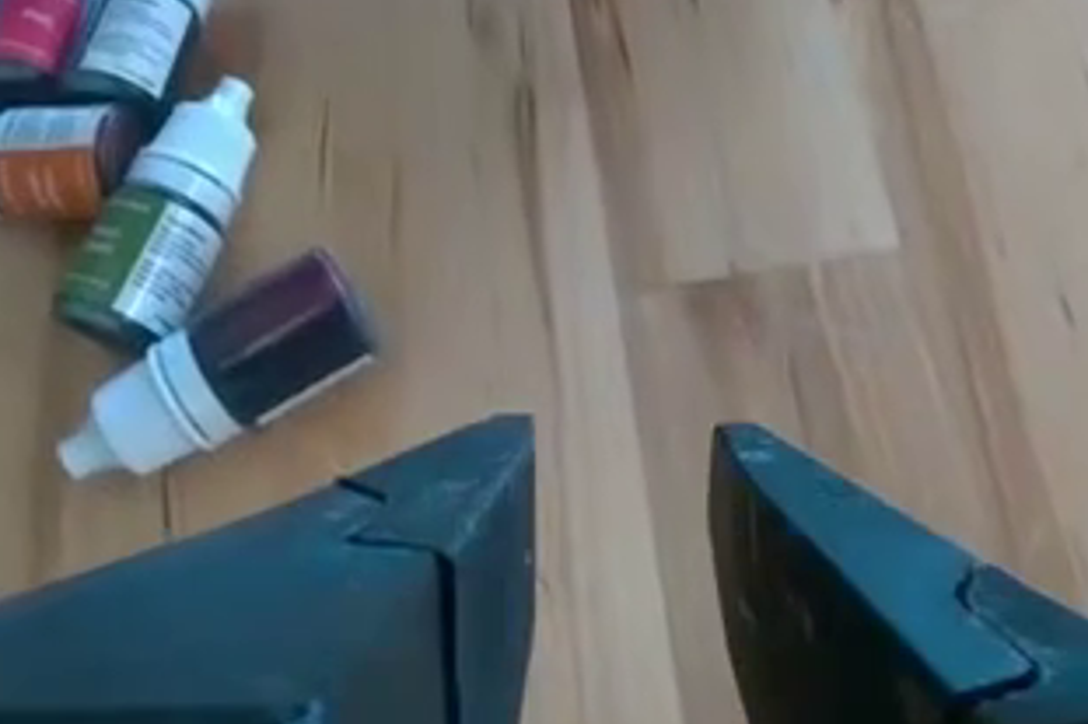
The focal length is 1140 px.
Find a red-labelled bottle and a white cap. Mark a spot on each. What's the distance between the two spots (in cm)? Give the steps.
Red-labelled bottle: at (22, 57), depth: about 19.6 cm
White cap: at (194, 162), depth: about 18.1 cm
Difference in the image plane: about 3.9 cm
Depth difference = 19.6 - 18.1 = 1.5 cm
Straight-line distance = sqrt(difference in the image plane^2 + depth difference^2) = sqrt(3.9^2 + 1.5^2) = 4.2 cm
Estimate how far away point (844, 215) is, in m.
0.18
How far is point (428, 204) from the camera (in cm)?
18.9
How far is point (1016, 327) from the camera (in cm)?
16.4
